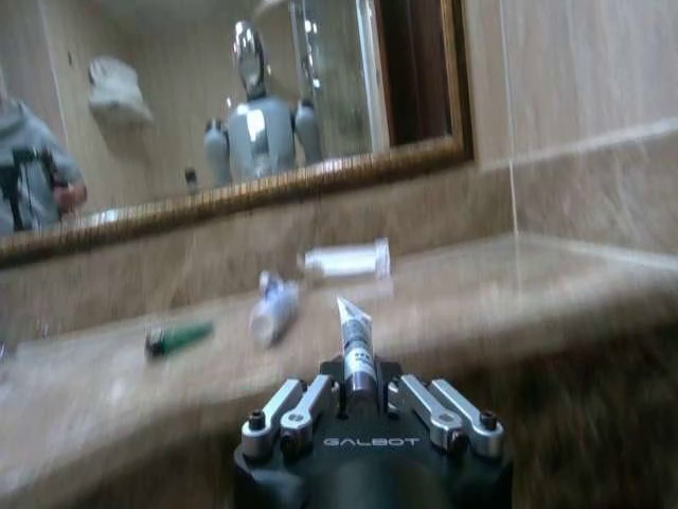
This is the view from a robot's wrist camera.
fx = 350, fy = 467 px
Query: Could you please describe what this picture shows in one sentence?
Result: A black gripper holds a small tube in front of a stone counter with a few small items on it, below a framed mirror that reflects a grey robot and part of a person.
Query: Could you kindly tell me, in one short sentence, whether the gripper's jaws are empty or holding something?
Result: The jaws are holding something.
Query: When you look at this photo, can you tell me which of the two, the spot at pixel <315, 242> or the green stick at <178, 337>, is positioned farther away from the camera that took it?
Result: The spot at pixel <315, 242>.
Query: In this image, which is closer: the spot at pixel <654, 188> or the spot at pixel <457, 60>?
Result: The spot at pixel <654, 188>.
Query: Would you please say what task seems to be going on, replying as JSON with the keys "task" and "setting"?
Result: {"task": "picking up or moving a small tube with a gripper", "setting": "what looks like a bathroom counter"}
